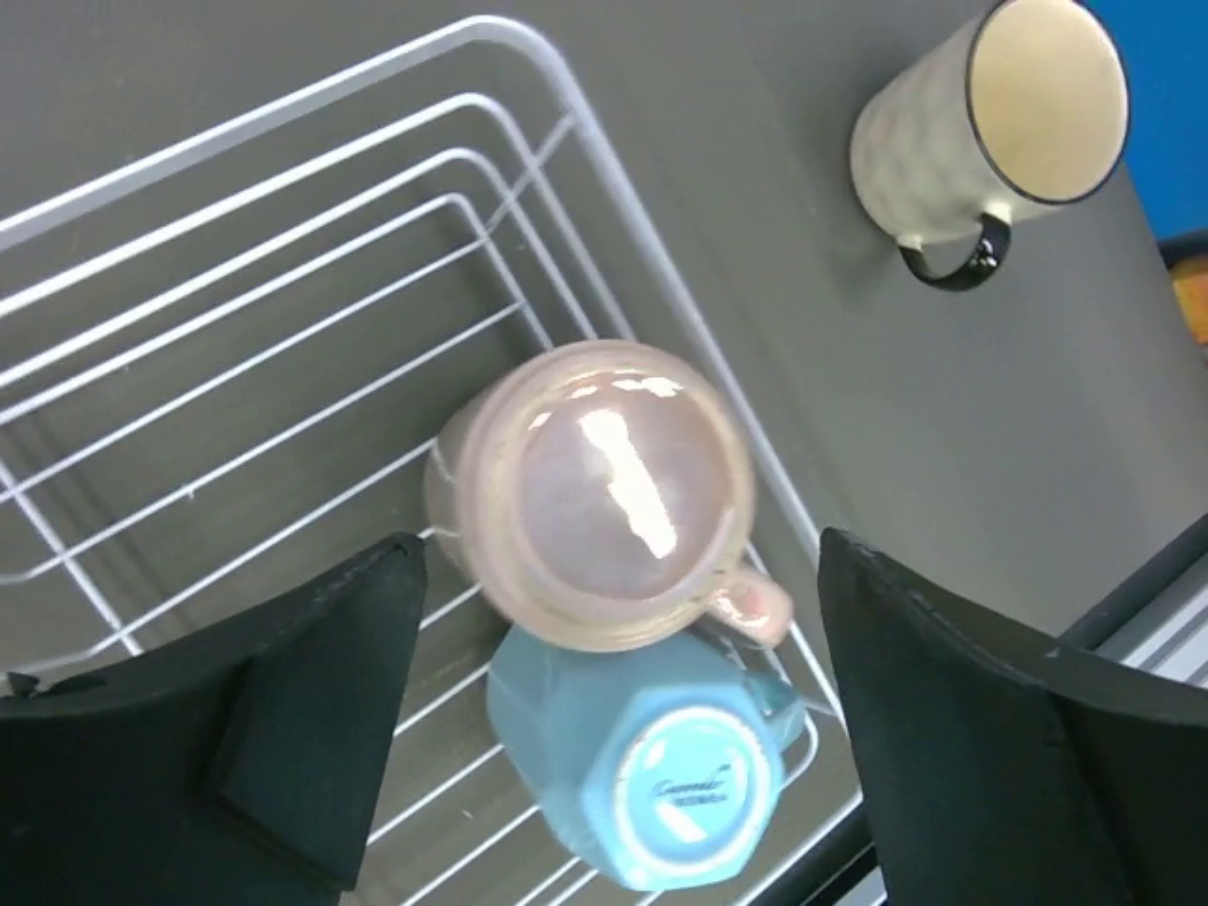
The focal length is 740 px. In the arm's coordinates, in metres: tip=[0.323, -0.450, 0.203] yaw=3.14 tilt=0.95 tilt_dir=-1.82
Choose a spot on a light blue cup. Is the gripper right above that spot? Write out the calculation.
Light blue cup: pixel (644, 750)
Where the gripper would land: (565, 535)
Offset right in the picture ≈ 0.023 m
Offset up in the picture ≈ -0.059 m
Picture right, in the arm's axes = (cos(yaw), sin(yaw)) = (cos(3.14), sin(3.14)) = (-1.000, 0.002)
Picture up, in the arm's axes = (-sin(yaw), cos(yaw)) = (-0.002, -1.000)
Move = offset right × picture right + offset up × picture up = 0.023 × (-1.000, 0.002) + (-0.059) × (-0.002, -1.000) = (-0.023, 0.059) m
Goal = tip + move = (0.323, -0.450) + (-0.023, 0.059) = (0.300, -0.391) m
Length of the move = √((-0.023)² + 0.059²) = 0.063 m
Lined up (within 0.02 m)? 0.063 ≥ 0.02, so no
